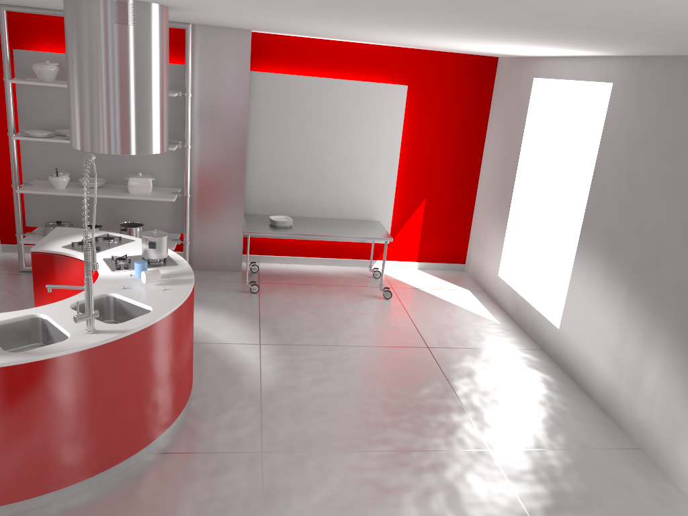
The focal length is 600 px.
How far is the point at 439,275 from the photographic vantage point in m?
7.36

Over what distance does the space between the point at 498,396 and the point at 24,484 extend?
128 inches

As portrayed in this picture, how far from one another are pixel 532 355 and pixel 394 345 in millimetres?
1271

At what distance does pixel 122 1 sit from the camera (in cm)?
362

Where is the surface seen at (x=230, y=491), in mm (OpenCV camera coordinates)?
(-638, 1315, 3356)

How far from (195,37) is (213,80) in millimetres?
449

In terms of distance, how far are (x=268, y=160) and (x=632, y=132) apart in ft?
12.0

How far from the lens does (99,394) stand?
3126mm

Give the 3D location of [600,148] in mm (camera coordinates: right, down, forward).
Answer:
(2052, -877, 4757)

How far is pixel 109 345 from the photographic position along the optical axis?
10.2ft

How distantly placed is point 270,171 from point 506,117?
2667 millimetres

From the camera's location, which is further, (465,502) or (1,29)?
(1,29)

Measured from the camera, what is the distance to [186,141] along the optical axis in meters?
6.02

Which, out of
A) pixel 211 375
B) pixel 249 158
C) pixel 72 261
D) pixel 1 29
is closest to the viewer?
pixel 72 261

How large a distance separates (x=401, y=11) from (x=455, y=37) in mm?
1618

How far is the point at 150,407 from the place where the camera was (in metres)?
3.48

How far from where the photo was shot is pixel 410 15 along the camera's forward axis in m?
2.96

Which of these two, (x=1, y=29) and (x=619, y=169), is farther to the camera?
(x=1, y=29)

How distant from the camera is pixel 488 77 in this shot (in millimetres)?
6886

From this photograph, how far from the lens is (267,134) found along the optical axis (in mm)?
6445

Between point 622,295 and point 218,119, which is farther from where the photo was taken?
point 218,119

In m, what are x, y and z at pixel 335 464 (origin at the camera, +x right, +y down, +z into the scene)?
(-0.05, 1.27, 3.67)

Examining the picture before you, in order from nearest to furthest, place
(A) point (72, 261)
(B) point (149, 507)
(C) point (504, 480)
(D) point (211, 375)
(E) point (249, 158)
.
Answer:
1. (B) point (149, 507)
2. (C) point (504, 480)
3. (A) point (72, 261)
4. (D) point (211, 375)
5. (E) point (249, 158)
